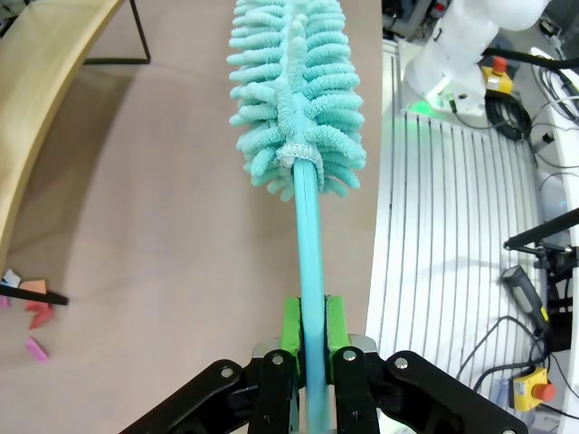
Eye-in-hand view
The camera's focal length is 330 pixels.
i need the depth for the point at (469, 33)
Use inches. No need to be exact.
20 inches

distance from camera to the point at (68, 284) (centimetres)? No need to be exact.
36 centimetres

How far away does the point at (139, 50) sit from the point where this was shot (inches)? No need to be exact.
19 inches

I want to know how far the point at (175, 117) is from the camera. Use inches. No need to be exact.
18 inches

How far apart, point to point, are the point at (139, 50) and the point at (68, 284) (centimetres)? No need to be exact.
41 centimetres

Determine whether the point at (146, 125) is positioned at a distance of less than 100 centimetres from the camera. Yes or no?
yes

